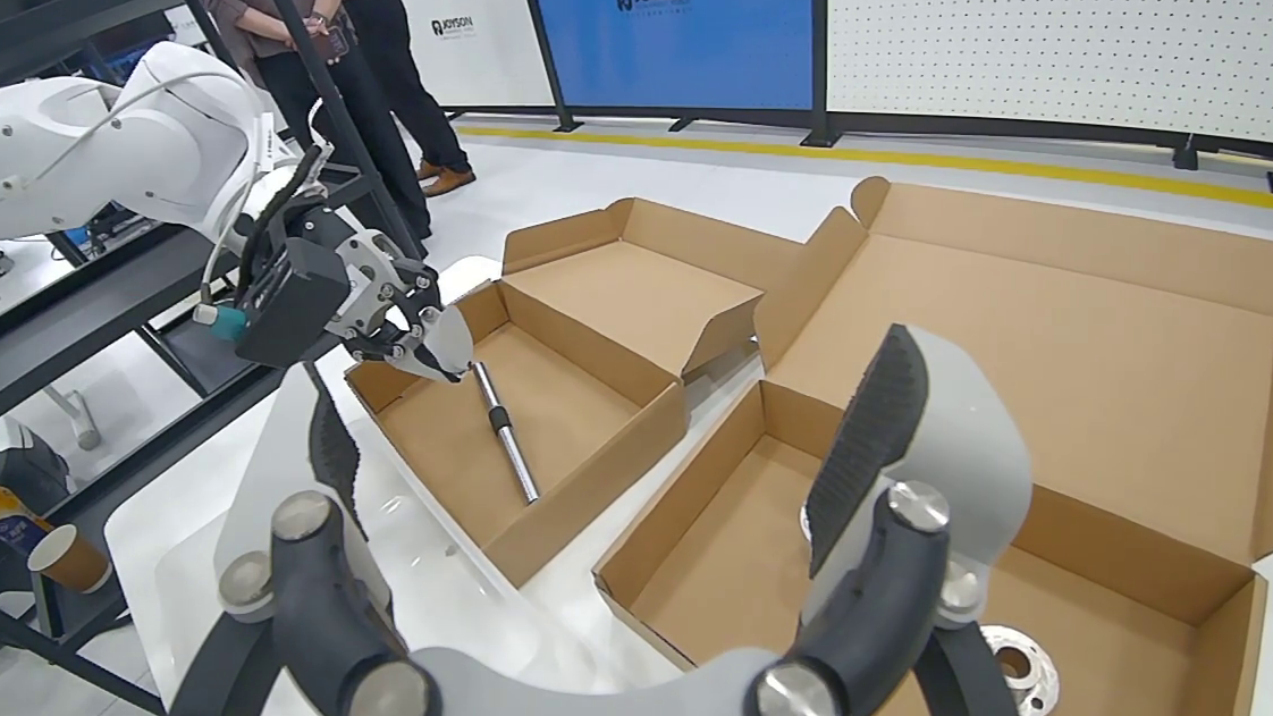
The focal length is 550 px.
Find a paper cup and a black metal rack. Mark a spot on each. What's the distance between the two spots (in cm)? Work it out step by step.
Paper cup: pixel (67, 558), depth ≈ 66.1 cm
Black metal rack: pixel (112, 296), depth ≈ 69.1 cm
Difference across the image ≈ 33.4 cm
Depth difference = 69.1 − 66.1 = 3.0 cm
Distance = √(difference across the image² + depth difference²) = √(33.4² + 3.0²) = 33.5 cm
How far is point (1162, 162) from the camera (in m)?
1.592
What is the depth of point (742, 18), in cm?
204.7
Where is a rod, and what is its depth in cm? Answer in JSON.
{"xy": [500, 421], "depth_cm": 54.2}
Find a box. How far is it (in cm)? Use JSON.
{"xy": [672, 284], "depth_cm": 64.0}
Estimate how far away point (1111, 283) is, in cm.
41.3
